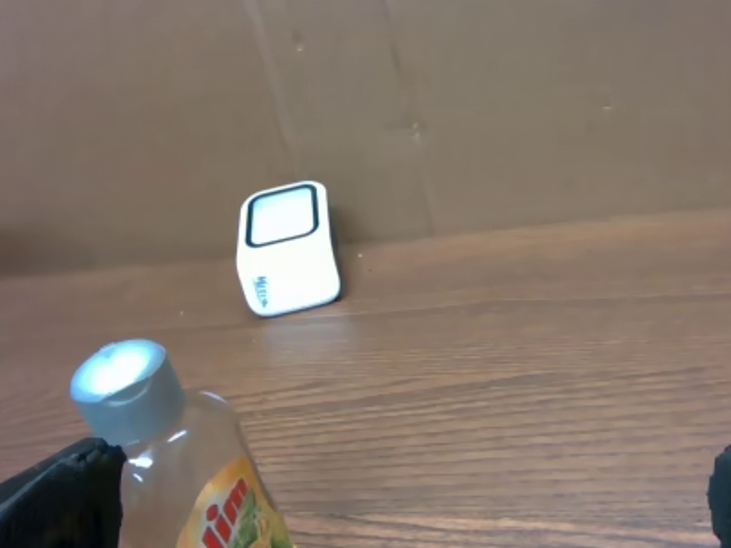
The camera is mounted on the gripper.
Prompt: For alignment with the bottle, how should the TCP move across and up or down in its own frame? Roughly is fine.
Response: The lateral and vertical move bringing the gripper in line with the bottle is 3 inches left and 4 inches down.

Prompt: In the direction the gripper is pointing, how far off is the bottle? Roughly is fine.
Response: The remaining forward travel before the fingers are even with the bottle is 3 inches.

